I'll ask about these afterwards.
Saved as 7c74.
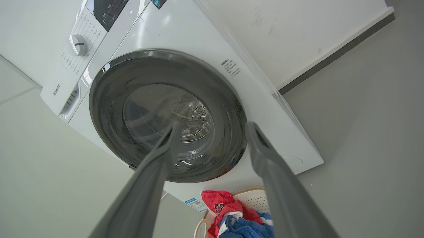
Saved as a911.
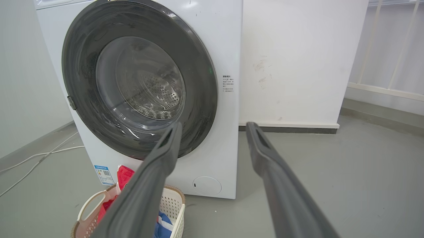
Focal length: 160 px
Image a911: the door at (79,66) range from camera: 485 millimeters
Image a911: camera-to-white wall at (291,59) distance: 939 millimeters
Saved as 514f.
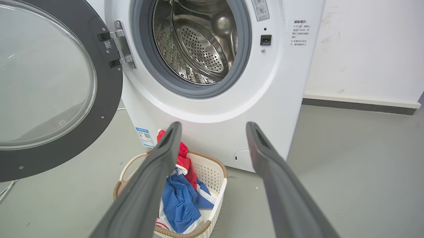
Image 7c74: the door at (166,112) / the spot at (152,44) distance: 221 millimeters
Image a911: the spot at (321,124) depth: 1076 millimeters
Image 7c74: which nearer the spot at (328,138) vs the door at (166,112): the door at (166,112)
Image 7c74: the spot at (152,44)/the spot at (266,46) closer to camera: the spot at (152,44)
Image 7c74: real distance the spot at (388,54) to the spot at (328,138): 474 millimeters
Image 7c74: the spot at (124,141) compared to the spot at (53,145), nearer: the spot at (124,141)
